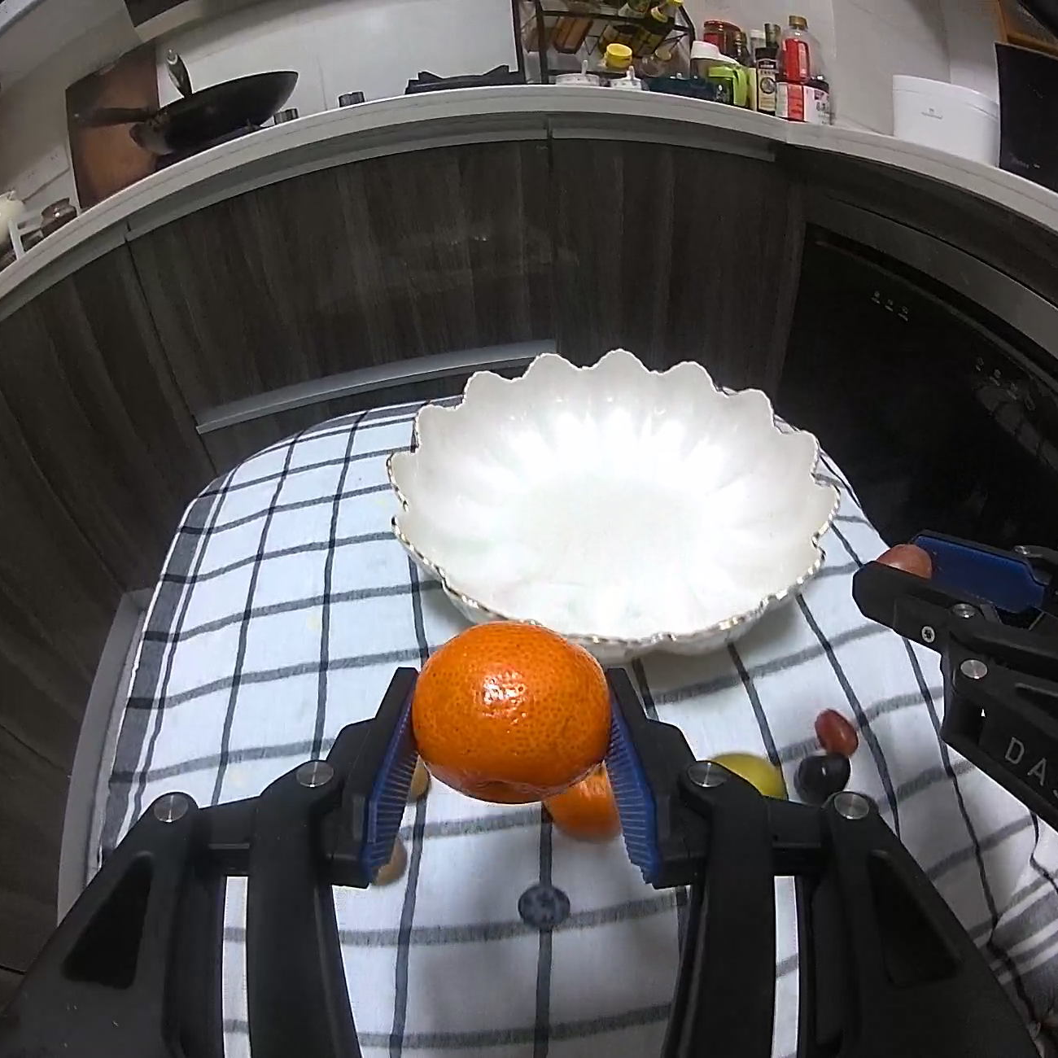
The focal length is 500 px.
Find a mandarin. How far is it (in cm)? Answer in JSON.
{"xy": [513, 703], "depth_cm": 9.0}
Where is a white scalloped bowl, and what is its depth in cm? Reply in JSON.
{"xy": [617, 504], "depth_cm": 35.8}
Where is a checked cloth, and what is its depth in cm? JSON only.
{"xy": [286, 608], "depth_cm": 31.5}
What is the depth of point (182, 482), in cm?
74.0
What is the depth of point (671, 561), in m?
0.315
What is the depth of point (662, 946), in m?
0.161
